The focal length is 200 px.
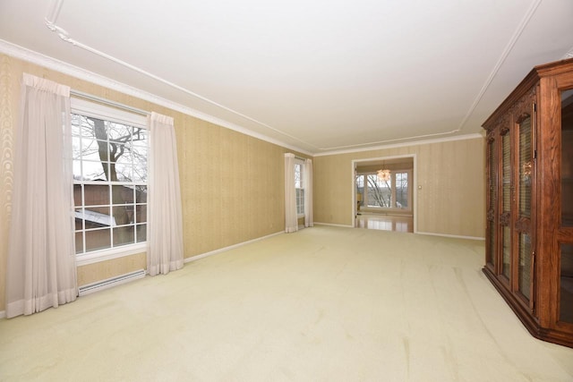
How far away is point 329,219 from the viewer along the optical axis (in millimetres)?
7398

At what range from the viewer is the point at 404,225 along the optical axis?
7254 mm

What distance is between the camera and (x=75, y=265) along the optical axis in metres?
2.33

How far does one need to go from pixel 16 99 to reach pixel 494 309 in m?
5.31

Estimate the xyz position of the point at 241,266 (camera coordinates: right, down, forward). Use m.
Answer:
(-0.74, 1.24, 3.36)

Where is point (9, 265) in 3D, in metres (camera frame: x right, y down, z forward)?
(-2.67, 0.71, 1.97)

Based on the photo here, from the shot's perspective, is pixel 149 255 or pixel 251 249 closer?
pixel 149 255

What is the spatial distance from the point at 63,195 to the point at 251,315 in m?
2.42

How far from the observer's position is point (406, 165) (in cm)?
1016

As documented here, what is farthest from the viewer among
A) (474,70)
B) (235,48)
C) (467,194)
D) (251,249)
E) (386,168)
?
(386,168)

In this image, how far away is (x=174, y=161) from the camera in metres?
3.22

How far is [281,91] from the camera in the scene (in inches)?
118

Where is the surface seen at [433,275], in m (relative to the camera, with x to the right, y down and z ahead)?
(2.09, 1.21, 2.91)

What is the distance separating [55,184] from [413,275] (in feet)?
14.9

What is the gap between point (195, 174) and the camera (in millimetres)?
3684

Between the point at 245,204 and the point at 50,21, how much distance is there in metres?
3.66

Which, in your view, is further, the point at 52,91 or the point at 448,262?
the point at 448,262

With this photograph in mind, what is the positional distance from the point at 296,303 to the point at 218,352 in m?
0.91

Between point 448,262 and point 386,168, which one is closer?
point 448,262

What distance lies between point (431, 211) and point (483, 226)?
3.66 feet

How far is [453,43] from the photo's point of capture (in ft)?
6.53

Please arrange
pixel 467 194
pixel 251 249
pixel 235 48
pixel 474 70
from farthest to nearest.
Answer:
pixel 467 194
pixel 251 249
pixel 474 70
pixel 235 48

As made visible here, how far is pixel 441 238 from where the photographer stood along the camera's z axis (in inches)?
207
